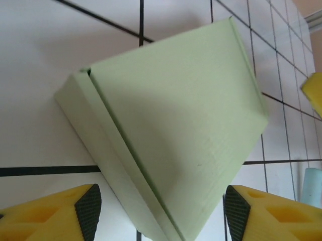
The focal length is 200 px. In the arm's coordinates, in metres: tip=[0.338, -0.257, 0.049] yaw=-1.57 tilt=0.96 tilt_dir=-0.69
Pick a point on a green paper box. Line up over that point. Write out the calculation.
Green paper box: at (176, 130)
Where the gripper would land: (159, 193)
Error right in the image ≈ 0.012 m
Error up in the image ≈ 0.031 m
Image right, in the arm's axes = (cos(yaw), sin(yaw)) = (cos(-1.57), sin(-1.57)) = (0.001, -1.000)
Image up, in the arm's axes = (-sin(yaw), cos(yaw)) = (1.000, 0.001)
Move = error right · image right + error up · image up = 0.012 · (0.001, -1.000) + 0.031 · (1.000, 0.001) = (0.031, -0.012) m
Target = tip + move = (0.338, -0.257) + (0.031, -0.012) = (0.369, -0.269) m
Length of the move = √(0.031² + (-0.012)²) = 0.033 m
Lined up before moving (within 0.02 m)? 0.033 ≥ 0.02, so no
